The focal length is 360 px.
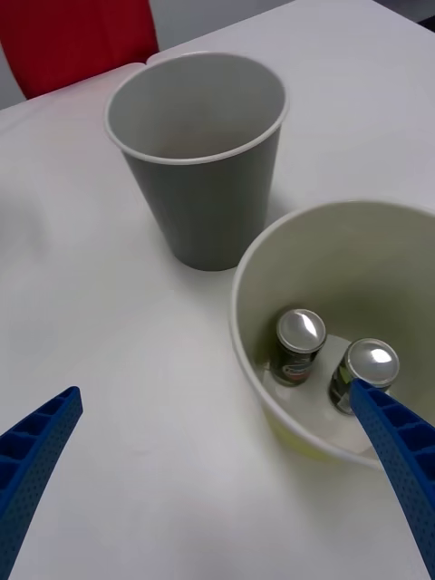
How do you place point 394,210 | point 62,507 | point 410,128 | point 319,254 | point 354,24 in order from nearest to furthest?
point 394,210, point 319,254, point 62,507, point 410,128, point 354,24

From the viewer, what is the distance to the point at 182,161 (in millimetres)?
349

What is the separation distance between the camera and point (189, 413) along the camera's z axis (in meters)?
0.438

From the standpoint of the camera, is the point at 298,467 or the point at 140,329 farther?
the point at 140,329

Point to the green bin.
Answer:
(272, 413)

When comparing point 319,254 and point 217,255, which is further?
point 217,255

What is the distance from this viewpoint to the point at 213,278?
1.770ft

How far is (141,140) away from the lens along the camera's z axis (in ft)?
1.492

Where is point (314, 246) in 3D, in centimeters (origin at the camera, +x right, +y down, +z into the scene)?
(9.3, -4.4, 33.3)

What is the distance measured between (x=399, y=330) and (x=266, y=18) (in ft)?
3.123

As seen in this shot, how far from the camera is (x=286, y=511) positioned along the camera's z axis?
379mm

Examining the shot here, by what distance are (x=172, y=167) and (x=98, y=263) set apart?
0.872 feet

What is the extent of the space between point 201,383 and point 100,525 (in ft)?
0.620

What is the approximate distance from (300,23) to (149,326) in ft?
2.996

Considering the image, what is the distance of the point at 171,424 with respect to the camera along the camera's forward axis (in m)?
0.433

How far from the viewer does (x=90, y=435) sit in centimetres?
43.2

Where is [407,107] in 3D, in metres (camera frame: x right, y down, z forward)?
(0.392, -0.376, 0.713)

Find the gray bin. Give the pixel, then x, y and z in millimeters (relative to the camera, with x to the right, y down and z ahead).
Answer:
[208, 209], at (-6, -97, 417)

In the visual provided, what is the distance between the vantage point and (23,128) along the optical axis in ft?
2.511
